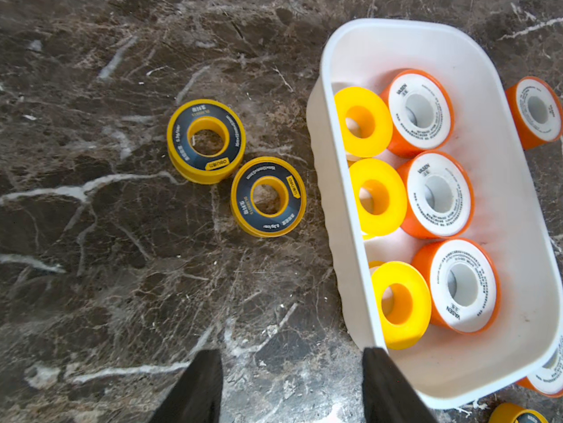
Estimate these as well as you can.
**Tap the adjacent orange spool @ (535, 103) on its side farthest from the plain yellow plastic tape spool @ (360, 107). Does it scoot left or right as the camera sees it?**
left

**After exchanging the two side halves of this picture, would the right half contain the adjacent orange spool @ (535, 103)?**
no

